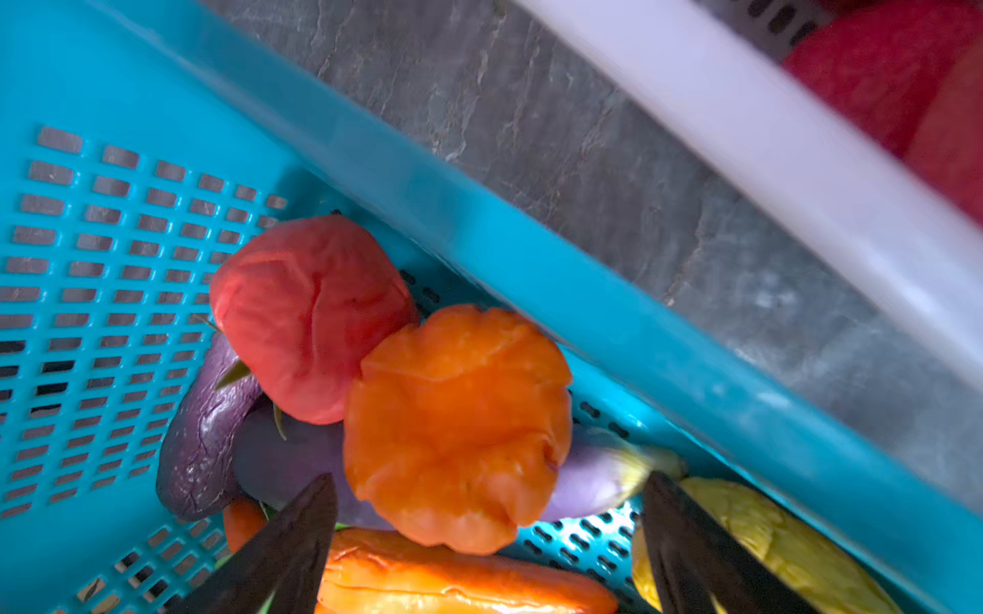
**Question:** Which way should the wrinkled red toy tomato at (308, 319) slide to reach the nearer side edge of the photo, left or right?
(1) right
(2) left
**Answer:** 2

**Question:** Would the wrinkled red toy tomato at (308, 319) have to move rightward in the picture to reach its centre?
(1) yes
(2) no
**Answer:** 1

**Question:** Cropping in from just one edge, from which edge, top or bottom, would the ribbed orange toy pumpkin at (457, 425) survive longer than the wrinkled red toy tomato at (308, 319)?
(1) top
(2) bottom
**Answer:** 1

